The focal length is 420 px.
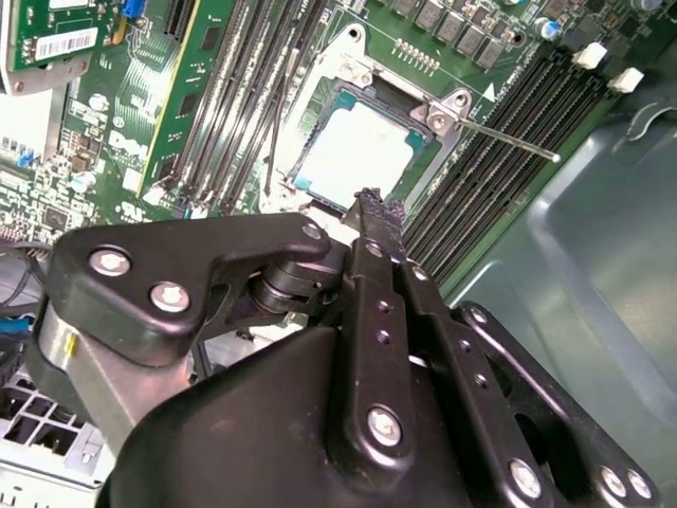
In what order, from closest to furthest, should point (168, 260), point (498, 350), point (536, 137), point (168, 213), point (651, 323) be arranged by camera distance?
point (168, 260) → point (498, 350) → point (651, 323) → point (536, 137) → point (168, 213)

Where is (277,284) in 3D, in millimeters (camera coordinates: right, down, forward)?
(-15, 8, 108)

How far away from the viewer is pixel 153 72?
18.9cm

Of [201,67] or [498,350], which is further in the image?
[201,67]

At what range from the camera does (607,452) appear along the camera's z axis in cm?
8.6

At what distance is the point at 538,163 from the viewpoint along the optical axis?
20.2 cm

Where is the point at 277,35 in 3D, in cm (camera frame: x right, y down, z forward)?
(-2.5, -9.2, 17.7)

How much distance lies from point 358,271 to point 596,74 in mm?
145

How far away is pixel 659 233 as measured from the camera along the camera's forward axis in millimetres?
147

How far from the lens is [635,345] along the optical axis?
13.7cm

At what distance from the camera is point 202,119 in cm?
19.5

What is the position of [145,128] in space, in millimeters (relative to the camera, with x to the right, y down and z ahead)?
(-94, -60, 204)

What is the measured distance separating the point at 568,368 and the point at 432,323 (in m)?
0.090

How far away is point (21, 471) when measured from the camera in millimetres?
228

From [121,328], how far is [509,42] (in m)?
0.185

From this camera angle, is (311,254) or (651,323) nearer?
(311,254)

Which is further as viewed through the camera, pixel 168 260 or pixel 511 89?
pixel 511 89

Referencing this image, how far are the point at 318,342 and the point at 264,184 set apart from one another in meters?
0.147

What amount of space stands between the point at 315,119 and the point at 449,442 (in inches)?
6.24

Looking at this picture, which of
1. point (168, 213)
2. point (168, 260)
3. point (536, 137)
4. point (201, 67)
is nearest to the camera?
point (168, 260)

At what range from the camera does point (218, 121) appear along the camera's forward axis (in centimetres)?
19.7

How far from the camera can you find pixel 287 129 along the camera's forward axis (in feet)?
0.656

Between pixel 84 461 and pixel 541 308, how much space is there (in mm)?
255
